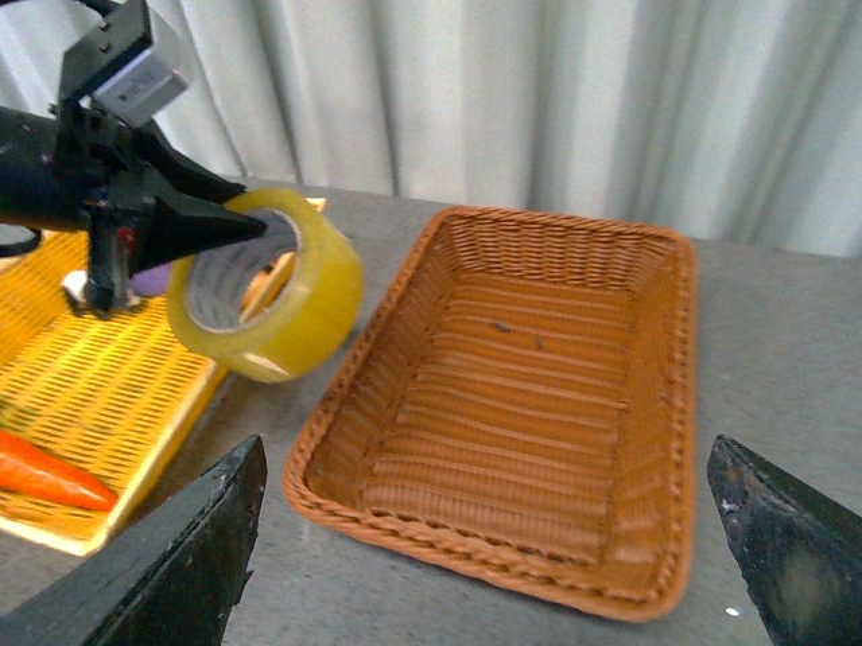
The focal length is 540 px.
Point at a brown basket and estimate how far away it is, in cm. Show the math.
Pixel: (499, 436)
Edges: (357, 341), (693, 440)
Size in the image = sqrt((693 - 357)^2 + (440 - 341)^2) = 350 px
True size: about 24.4 cm
Depth = focal length * true size / size in the image = 540 * 24.4 / 350 = 37.6 cm
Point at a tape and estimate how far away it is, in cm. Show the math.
Pixel: (279, 343)
Edges: (211, 357), (328, 222)
Size in the image = sqrt((328 - 211)^2 + (357 - 222)^2) = 179 px
True size: about 10.1 cm
Depth = focal length * true size / size in the image = 540 * 10.1 / 179 = 30.5 cm
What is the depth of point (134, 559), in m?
0.07
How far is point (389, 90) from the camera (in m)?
0.62
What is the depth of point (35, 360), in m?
0.52
